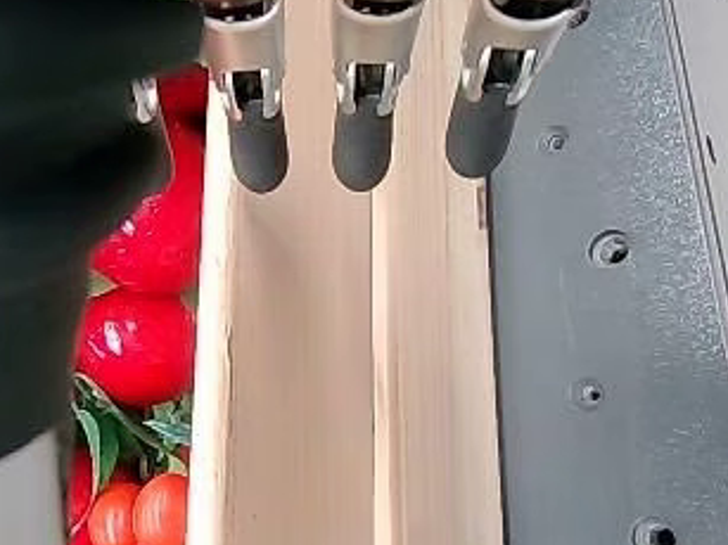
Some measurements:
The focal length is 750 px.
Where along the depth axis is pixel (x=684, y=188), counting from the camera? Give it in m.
0.25 m.

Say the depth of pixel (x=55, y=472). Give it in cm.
6 cm.

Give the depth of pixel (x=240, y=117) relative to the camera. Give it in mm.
145 mm.

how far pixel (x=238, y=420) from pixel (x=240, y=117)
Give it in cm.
6 cm.

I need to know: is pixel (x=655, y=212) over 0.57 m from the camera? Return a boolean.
False

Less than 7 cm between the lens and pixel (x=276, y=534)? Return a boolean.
False

